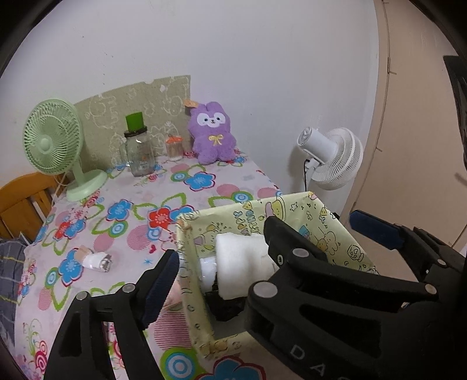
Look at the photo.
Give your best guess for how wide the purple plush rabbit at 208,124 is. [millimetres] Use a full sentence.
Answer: To fit around the purple plush rabbit at 208,124, the fingers should spread 117 mm.
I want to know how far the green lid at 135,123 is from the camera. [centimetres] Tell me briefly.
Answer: The green lid at 135,123 sits 39.8 cm from the camera.
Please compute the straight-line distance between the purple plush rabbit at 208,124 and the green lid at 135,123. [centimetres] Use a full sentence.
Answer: The distance separating the purple plush rabbit at 208,124 and the green lid at 135,123 is roughly 21.8 cm.
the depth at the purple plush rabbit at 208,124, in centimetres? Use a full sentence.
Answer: The purple plush rabbit at 208,124 lies at roughly 50.3 cm from the camera.
